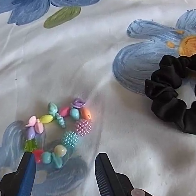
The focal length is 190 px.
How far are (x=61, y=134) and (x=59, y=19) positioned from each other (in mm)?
180

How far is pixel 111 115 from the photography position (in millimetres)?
152

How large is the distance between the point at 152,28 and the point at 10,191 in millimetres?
216

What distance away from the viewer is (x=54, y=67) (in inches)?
7.61

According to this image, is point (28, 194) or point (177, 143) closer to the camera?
point (28, 194)

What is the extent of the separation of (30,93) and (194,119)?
15.0 cm

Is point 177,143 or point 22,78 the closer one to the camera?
point 177,143

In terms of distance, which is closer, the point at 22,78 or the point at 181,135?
the point at 181,135

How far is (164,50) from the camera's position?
18.2cm

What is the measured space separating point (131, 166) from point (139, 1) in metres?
0.23

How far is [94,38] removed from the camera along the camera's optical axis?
0.22 m

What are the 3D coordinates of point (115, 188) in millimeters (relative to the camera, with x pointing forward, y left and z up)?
(83, -10, -42)

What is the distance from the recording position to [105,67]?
0.18 metres

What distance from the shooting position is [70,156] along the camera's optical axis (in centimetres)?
14.2

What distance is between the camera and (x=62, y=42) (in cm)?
22.3

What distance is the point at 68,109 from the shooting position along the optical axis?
0.533ft

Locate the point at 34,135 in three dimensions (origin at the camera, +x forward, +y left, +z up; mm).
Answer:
(157, 54, -33)
